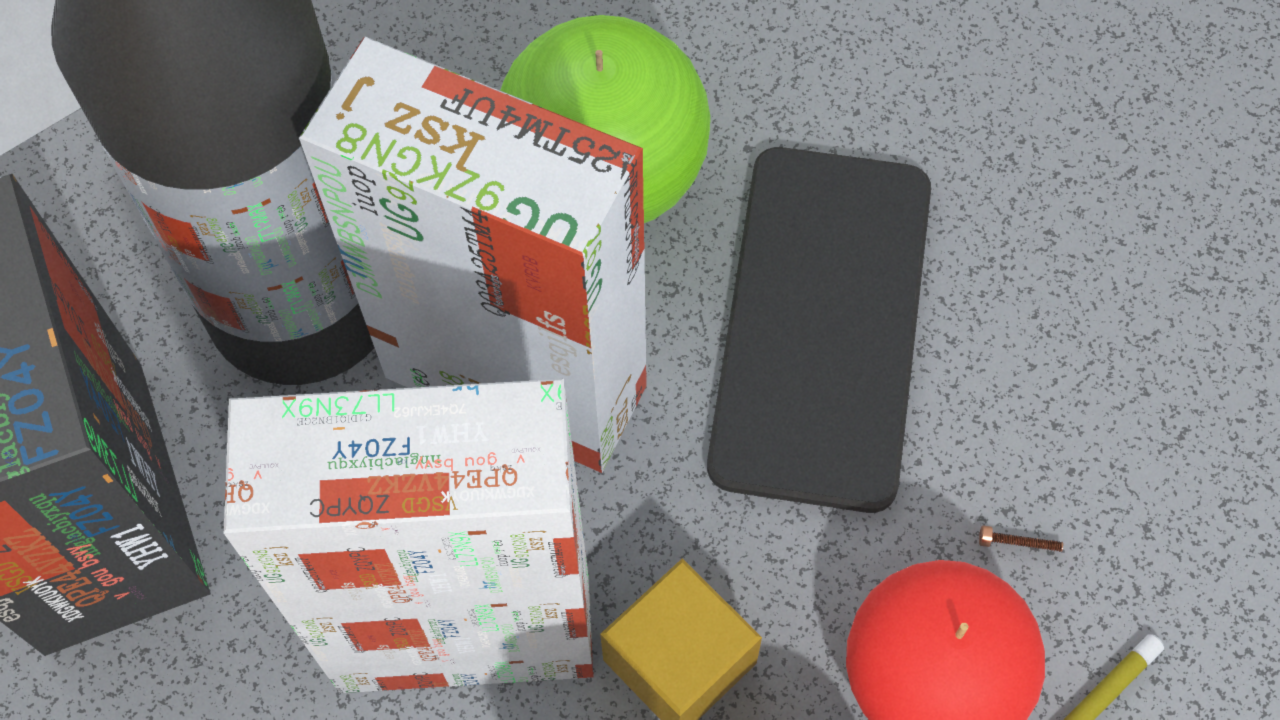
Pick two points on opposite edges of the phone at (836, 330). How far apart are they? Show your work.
Physical span ≈ 7.1 cm
Endpoints: (730, 314), (914, 342)
Span in pixels = √((914 − 730)² + (342 − 314)²) = 186 px
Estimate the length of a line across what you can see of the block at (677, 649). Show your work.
Physical span ≈ 4.4 cm
Endpoints: (634, 691), (726, 602)
Span in pixels = √((726 − 634)² + (691 − 602)²) = 128 px
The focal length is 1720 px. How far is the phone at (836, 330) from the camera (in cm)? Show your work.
Distance = focal length × physical span ÷ span in pixels = 1720 × 7.1 ÷ 186 = 65.7 cm
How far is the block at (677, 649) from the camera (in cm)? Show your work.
Distance = focal length × physical span ÷ span in pixels = 1720 × 4.4 ÷ 128 = 59.1 cm
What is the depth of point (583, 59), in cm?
63.0
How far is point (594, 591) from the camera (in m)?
0.63
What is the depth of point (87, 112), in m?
0.50
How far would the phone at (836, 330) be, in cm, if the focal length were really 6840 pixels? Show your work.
Distance = focal length × physical span ÷ span in pixels = 6840 × 7.1 ÷ 186 = 261.1 cm
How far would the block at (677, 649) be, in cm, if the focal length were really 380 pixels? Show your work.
Distance = focal length × physical span ÷ span in pixels = 380 × 4.4 ÷ 128 = 13.1 cm
